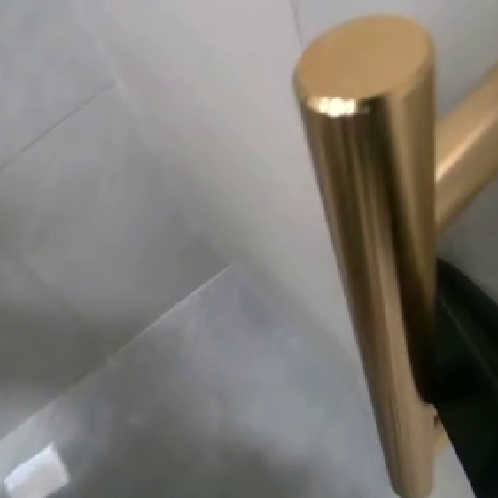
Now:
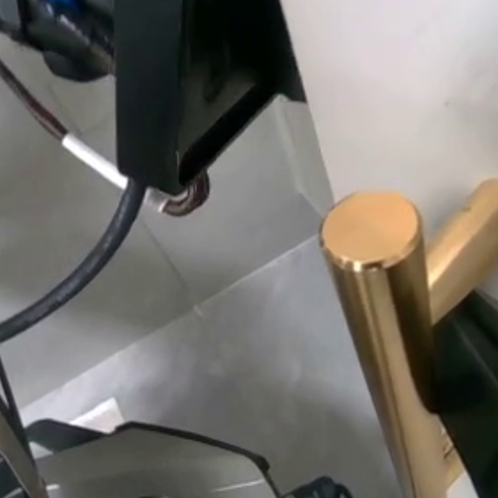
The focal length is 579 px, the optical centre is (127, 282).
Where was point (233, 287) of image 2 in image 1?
[145, 332]
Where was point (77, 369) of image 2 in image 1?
out of view
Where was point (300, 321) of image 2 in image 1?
[214, 362]
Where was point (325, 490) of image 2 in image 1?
out of view
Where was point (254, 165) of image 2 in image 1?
[144, 210]
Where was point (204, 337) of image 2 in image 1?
[121, 387]
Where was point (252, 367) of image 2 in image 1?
[171, 415]
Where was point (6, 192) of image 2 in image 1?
out of view
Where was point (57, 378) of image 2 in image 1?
out of view
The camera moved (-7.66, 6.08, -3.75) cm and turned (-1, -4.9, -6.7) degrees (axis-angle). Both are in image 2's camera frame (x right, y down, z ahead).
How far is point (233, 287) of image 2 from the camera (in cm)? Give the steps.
Same point in image 1: (145, 332)
Lens distortion: small
With the camera's turn undone = (145, 332) rotated by (1, 4.9, 6.7) degrees = (189, 327)
Disparity in x = 189 − 233 = -44 px
Pixels from centre = 189 − 127 = 62 px
Depth = (focal length × move right − pixels from centre × move ahead) / disparity = (579 × (-7.66) − 62 × (-3.75)) / (-44) = (-4435.14 − (-232.5)) / (-44) = -4202.64 / (-44) = 95.5 cm
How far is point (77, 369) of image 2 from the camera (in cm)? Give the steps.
Same point in image 1: out of view, so can't triangulate
Depth ≈ 101.3 cm
